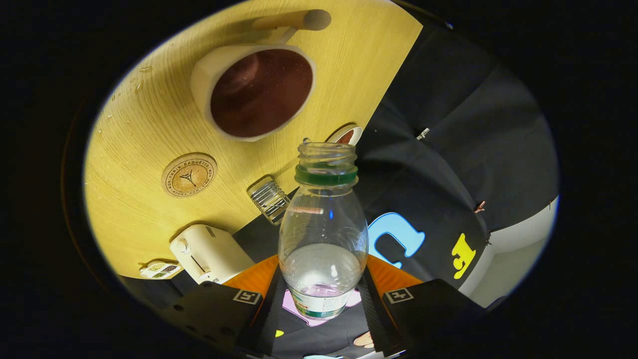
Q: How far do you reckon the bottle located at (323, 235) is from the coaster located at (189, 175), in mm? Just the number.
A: 215
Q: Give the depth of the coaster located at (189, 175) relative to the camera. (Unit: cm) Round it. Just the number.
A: 17
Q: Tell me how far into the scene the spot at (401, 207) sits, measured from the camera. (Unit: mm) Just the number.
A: 758
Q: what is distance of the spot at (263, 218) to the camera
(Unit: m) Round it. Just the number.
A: 0.62
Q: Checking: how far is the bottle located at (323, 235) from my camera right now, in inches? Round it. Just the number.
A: 3
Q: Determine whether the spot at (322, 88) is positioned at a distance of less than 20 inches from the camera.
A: Yes
